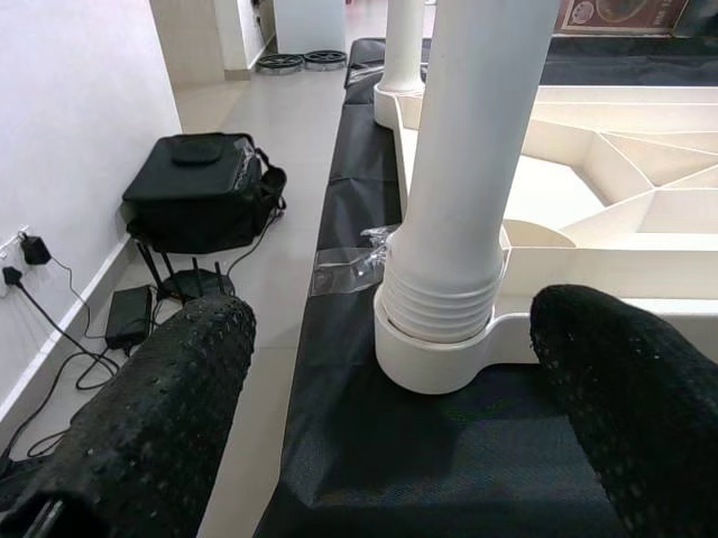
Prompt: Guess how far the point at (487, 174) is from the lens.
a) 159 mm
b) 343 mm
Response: a)

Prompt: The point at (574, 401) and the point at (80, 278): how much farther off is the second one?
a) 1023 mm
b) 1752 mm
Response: a)

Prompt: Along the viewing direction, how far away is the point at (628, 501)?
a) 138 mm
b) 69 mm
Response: b)

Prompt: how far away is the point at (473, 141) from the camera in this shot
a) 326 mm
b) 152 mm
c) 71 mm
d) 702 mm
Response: b)

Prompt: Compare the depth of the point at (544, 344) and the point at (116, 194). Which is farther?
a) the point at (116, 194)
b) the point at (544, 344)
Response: a)

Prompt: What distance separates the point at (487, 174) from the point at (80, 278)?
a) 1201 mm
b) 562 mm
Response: a)

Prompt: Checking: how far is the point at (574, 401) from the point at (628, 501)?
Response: 19 mm

